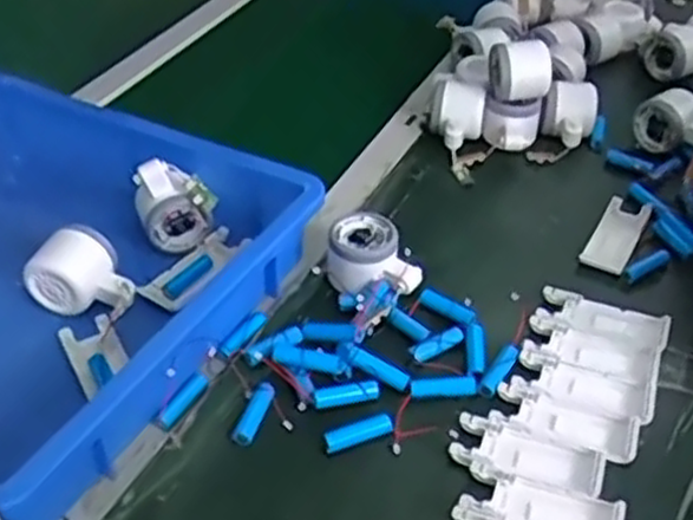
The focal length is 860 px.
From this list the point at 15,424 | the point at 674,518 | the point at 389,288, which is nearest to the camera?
the point at 674,518

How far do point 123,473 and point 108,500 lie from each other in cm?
2.4

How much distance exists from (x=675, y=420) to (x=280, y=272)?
1.093 feet

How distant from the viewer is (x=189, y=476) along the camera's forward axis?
602 mm

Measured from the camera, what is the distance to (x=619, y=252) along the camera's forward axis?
78.9cm

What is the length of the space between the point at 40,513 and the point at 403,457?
25.1 centimetres

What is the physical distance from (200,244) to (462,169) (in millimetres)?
294

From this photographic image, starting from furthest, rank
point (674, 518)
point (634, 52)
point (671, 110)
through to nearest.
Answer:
point (634, 52) > point (671, 110) > point (674, 518)

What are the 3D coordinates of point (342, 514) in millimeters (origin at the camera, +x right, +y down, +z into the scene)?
(-2, 176, 593)

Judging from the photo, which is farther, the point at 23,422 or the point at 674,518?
the point at 23,422

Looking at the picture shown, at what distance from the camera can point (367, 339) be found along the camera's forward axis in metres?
0.68

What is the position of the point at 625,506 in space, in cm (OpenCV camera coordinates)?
(18.8, 16.6, 57.5)

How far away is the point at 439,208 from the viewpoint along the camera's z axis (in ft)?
2.91

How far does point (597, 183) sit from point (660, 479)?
37.1cm

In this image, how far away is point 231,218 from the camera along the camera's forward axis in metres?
0.80

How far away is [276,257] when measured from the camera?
2.333 ft

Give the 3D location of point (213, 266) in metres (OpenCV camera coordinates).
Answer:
(-0.119, 0.006, 0.770)

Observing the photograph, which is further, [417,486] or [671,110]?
[671,110]

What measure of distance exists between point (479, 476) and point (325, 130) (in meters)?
0.97

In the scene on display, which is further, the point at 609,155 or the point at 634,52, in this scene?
the point at 634,52

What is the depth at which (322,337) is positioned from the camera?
685mm

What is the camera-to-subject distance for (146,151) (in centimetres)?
81.9

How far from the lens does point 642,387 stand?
66.1cm
